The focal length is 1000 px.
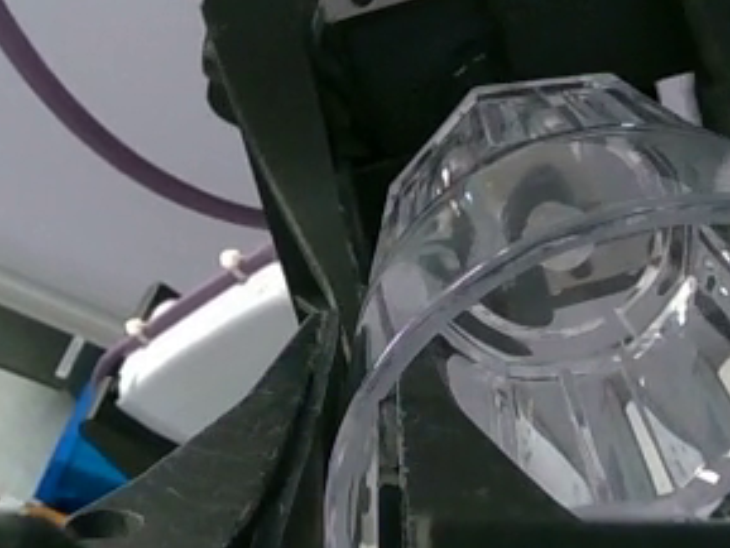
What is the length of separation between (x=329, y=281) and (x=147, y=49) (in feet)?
2.002

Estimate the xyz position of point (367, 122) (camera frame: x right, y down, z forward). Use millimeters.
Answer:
(1, -36, 236)

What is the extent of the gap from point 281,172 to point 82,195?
2.254ft

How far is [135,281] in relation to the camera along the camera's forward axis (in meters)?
0.898

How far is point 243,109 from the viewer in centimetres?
21.3

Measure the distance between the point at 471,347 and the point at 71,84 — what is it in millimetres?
660

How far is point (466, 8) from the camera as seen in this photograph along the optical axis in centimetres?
23.4

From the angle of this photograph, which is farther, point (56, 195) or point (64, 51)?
point (56, 195)

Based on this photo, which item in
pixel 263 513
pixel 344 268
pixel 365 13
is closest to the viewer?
pixel 263 513

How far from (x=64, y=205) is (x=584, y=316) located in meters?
0.733

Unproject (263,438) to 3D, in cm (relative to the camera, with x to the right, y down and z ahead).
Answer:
(-1.0, 1.6, 9.7)

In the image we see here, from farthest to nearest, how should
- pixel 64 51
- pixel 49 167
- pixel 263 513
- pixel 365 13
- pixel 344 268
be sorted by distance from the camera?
1. pixel 49 167
2. pixel 64 51
3. pixel 365 13
4. pixel 344 268
5. pixel 263 513

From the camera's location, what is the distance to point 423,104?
23.8 centimetres

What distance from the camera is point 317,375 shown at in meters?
0.121

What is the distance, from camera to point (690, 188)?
12.7 cm

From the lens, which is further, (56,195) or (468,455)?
(56,195)

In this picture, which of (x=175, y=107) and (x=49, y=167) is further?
(x=49, y=167)

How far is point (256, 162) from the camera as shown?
0.703ft

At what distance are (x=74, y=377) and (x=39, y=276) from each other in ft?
0.436

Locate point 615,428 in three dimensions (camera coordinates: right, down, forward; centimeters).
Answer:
(4.9, 3.0, 19.6)

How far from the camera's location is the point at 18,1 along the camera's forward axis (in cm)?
75.0

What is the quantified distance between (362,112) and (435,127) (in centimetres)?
1.8

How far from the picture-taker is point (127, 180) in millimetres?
833
